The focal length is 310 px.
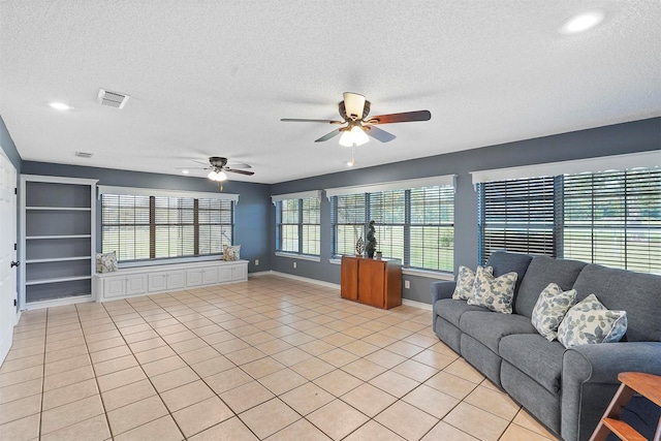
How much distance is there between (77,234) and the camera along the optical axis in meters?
5.77

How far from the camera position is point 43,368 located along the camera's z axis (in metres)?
3.13

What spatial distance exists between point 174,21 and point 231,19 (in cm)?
31

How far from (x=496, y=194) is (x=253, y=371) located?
12.4 feet

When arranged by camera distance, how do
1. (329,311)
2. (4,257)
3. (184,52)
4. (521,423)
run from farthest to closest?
1. (329,311)
2. (4,257)
3. (521,423)
4. (184,52)

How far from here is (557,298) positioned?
2.71 metres

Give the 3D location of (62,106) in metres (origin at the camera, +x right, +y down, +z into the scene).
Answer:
(-2.41, -1.02, 2.82)

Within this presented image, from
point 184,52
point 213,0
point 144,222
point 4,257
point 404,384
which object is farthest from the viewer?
point 144,222

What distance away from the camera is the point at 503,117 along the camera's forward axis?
314 cm

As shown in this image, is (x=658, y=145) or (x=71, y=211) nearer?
(x=658, y=145)

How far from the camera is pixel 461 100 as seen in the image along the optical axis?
2.70 metres

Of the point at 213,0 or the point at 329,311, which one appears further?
the point at 329,311

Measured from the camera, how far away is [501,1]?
4.87ft

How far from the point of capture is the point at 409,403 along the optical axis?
254 cm

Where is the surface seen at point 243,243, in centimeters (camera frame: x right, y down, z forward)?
(-228, 59, 819)

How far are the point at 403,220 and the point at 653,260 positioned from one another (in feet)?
10.3

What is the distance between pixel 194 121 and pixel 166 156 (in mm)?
2150

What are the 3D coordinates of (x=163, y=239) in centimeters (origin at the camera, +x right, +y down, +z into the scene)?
(-369, 41, 694)

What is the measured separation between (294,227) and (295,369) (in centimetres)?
518

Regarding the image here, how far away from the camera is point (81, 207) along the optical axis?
585cm

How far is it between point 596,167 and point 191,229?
7.38m

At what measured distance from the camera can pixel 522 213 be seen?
13.4ft

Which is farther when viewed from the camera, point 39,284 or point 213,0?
point 39,284
